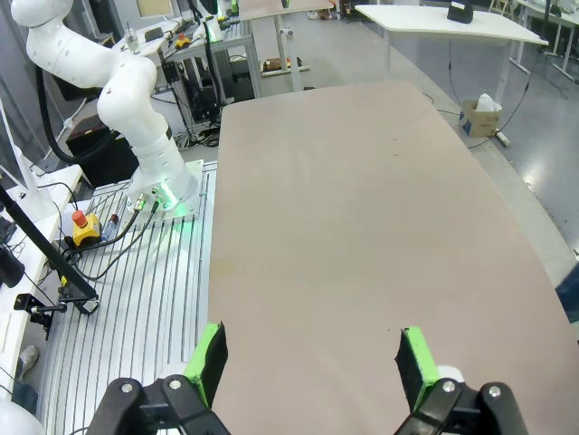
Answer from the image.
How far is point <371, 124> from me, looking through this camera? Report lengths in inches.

30.9 in

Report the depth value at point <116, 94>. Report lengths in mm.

583 mm

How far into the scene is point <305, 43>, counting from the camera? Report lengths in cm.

360.3 cm

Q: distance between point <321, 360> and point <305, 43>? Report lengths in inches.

158.6 in

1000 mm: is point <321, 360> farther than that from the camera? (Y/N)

N

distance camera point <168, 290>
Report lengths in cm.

71.3 cm

